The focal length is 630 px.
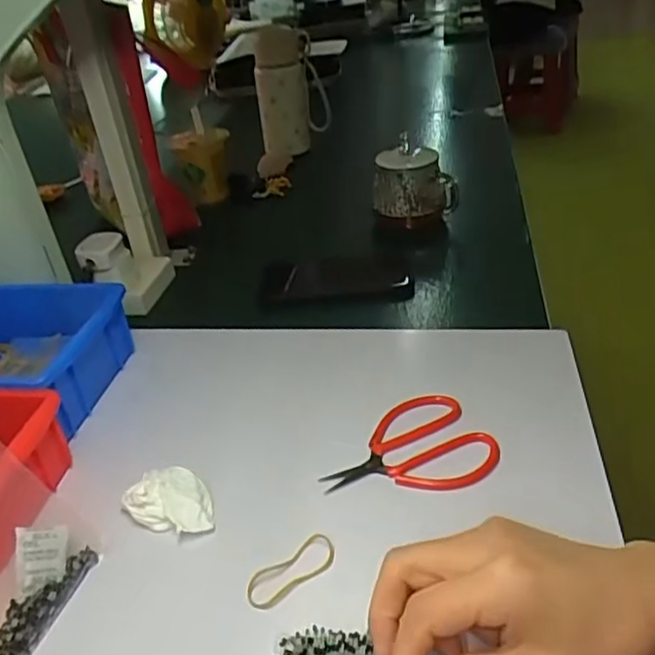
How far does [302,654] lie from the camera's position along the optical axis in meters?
0.30

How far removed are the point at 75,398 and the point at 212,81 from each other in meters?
1.15

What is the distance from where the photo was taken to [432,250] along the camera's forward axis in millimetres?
792

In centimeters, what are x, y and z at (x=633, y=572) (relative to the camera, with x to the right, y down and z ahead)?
(13.7, 10.9, 28.2)

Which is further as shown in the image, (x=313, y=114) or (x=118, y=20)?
(x=313, y=114)

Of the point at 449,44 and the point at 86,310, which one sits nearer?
the point at 86,310

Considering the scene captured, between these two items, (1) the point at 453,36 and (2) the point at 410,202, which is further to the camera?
(1) the point at 453,36

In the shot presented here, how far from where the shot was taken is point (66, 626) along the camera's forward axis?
35.1cm

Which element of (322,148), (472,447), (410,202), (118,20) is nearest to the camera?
(472,447)

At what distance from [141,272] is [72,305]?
0.595 ft

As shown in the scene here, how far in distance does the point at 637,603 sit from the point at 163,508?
0.863 feet

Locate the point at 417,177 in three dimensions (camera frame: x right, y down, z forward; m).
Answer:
(0.106, -0.175, 0.738)

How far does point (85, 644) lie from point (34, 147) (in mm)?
1074

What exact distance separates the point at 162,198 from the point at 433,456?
0.49 m

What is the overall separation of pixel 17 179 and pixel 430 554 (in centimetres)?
42.9

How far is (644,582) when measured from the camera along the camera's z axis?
27.9 cm

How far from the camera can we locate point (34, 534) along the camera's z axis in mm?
361

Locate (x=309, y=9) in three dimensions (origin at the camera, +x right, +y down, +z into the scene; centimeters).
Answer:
(-5.3, -94.4, 187.1)

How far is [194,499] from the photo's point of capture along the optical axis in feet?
1.30

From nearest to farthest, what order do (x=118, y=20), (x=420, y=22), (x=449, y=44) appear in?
(x=118, y=20) < (x=449, y=44) < (x=420, y=22)

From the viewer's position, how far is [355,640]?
0.997 feet

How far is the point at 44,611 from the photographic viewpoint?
1.131 ft

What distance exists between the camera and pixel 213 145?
2.881 ft
